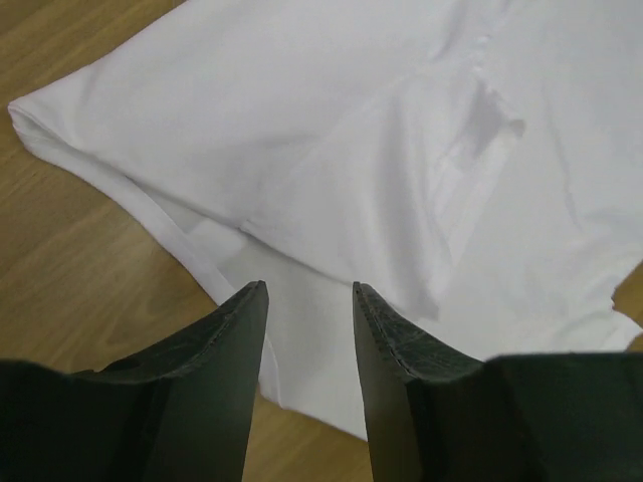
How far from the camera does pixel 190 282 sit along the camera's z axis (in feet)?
0.724

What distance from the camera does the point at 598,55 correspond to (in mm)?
274

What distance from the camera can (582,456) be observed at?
2.9cm

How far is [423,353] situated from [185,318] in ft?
0.572

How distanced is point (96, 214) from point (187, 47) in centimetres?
9.9

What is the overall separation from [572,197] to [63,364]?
344 mm

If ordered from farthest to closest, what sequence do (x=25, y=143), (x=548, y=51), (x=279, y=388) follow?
(x=548, y=51), (x=279, y=388), (x=25, y=143)

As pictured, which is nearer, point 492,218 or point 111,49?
point 111,49

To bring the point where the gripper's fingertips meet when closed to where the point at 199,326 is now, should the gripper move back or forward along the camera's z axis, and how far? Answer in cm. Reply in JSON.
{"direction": "back", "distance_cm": 5.1}

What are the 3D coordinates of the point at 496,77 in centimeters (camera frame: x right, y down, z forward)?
(11.3, -11.1, 25.5)

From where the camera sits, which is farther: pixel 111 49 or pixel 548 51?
pixel 548 51

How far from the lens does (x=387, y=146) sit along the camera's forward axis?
24.1cm

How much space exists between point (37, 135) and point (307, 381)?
0.199 metres

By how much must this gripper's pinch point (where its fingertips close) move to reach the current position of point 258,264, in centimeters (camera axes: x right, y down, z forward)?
(-3.2, -0.6, 8.0)

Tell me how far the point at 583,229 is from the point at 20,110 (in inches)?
14.16

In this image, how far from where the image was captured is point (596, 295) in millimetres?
303

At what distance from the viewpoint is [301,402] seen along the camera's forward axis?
24.8 centimetres

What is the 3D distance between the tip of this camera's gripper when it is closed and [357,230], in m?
0.101

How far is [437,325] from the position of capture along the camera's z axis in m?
0.267

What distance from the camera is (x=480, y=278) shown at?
0.272 m

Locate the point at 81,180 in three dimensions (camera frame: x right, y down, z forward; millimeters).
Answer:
(-124, -34, 199)

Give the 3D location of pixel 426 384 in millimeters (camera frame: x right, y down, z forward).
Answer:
(12, 16, 45)

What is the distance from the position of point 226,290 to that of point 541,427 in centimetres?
21.0

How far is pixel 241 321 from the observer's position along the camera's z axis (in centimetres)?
10.4

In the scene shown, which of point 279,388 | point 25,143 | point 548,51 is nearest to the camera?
point 25,143

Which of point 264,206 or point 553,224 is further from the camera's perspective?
point 553,224

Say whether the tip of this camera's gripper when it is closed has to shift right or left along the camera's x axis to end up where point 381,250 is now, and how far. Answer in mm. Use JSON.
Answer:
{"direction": "right", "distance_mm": 42}
